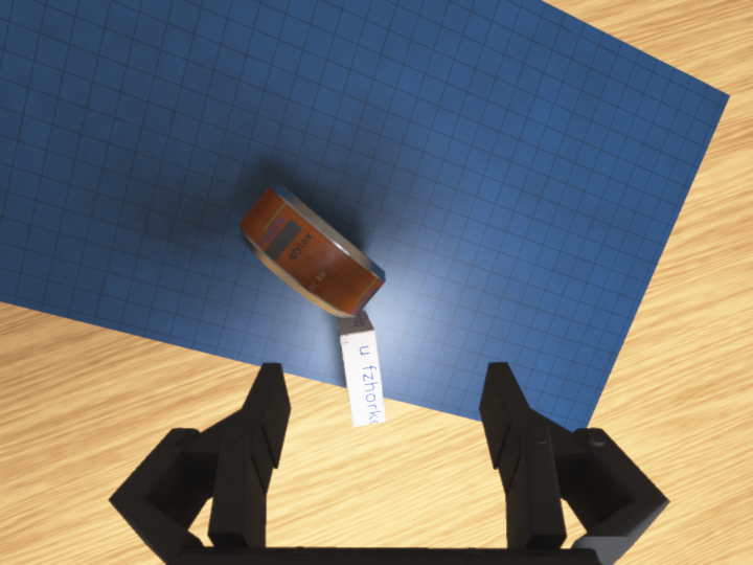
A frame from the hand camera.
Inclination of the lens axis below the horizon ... 77°
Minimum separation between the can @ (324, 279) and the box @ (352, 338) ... 1.1cm
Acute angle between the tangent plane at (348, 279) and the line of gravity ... 63°
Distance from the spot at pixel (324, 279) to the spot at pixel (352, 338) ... 5.8cm
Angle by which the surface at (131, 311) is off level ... 0°
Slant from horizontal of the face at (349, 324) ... 90°
